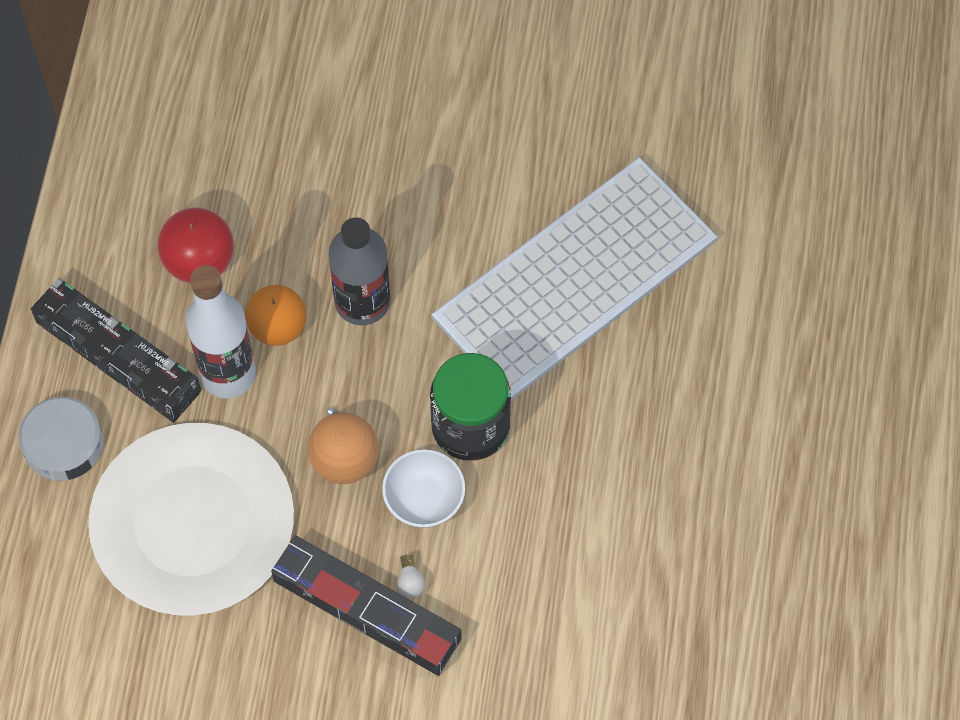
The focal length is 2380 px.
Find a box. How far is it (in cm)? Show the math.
Position in the image: (116, 350)
Edge pixels: (42, 295), (190, 403)
Apparent size = sqrt((190 - 42)^2 + (403 - 295)^2) = 183 px
Physical size ≈ 20.1 cm
Depth = focal length * physical size / apparent size = 2380 * 20.1 / 183 = 261.4 cm
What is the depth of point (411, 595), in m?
2.432
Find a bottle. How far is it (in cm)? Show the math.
Position in the image: (359, 273)
Edge pixels: (331, 273), (387, 269)
Apparent size = sqrt((387 - 331)^2 + (273 - 269)^2) = 56 px
Physical size ≈ 5.8 cm
Depth = focal length * physical size / apparent size = 2380 * 5.8 / 56 = 246.5 cm
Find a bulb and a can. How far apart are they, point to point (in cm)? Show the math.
Bulb: pixel (410, 578), depth ≈ 242.9 cm
Can: pixel (61, 438), depth ≈ 248.4 cm
Difference across the image ≈ 39.3 cm
Depth difference = 248.4 - 242.9 = 5.5 cm
Straight-line distance = sqrt(difference across the image^2 + depth difference^2) = sqrt(39.3^2 + 5.5^2) = 39.7 cm
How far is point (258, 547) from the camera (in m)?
2.462
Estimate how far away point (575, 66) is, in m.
2.709
